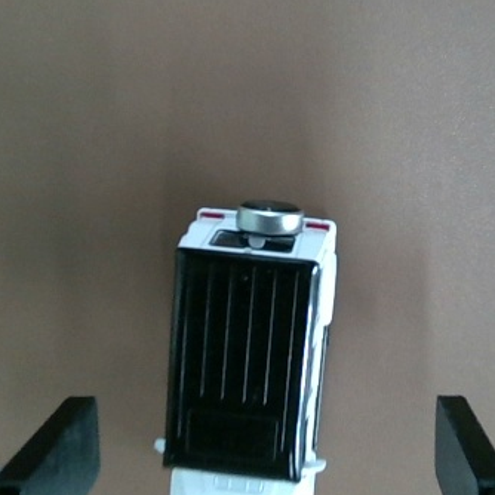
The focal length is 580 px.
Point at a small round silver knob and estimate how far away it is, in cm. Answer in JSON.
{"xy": [258, 217], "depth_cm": 17.5}
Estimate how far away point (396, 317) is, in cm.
22.1
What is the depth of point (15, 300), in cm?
22.9
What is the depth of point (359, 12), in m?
0.209
